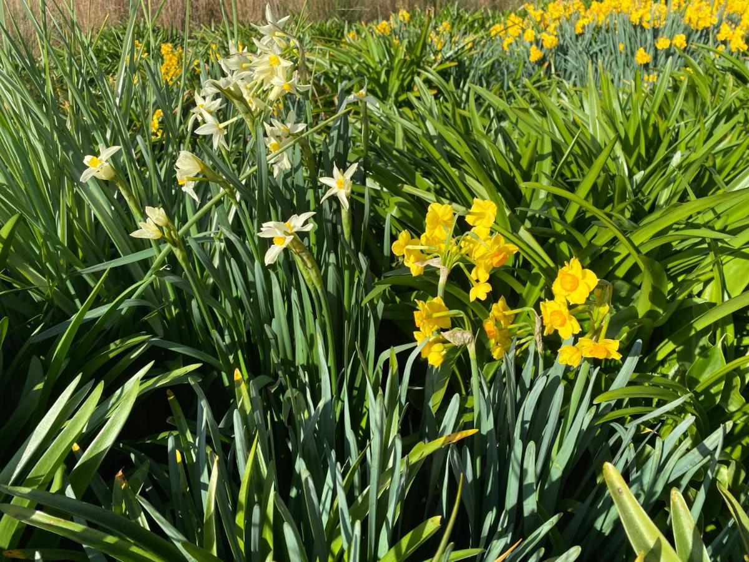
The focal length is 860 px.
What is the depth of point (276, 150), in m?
0.773
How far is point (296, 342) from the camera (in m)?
0.759
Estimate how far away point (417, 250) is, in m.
0.680
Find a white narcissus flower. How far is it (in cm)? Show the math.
Location: (283, 233)
Opposite edges: (265, 252), (312, 210)
Span in pixels = √((312 − 265)² + (252 − 210)²) = 63 px
True span ≈ 4.8 cm
Distance = focal length × true span / span in pixels = 860 × 4.8 / 63 = 65.5 cm
